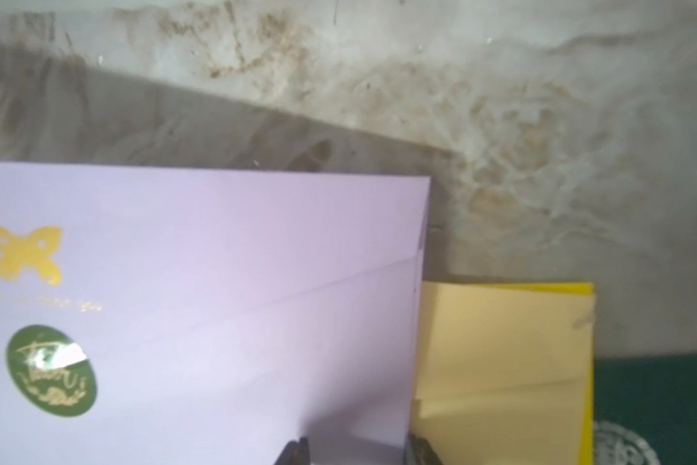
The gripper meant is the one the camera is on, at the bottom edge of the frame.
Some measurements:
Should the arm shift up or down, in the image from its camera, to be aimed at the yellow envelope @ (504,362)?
Up.

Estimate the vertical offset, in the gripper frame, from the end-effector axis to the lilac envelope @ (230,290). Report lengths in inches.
1.6 in up.

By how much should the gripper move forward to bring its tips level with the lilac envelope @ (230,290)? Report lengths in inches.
Roughly 0.7 in.

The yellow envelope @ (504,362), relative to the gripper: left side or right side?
Right.

